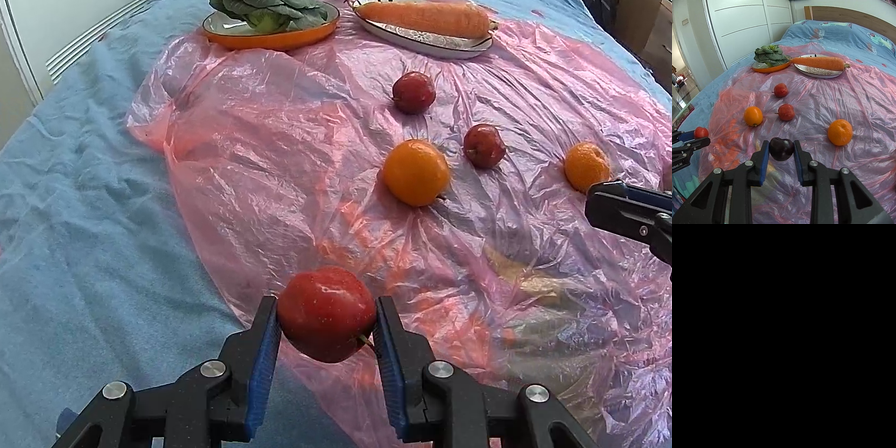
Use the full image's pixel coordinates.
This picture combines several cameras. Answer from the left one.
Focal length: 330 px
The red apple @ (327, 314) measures 32 millimeters across.
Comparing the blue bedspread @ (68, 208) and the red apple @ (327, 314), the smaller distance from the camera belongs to the red apple.
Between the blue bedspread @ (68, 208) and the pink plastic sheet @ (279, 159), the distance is 167 millimeters.
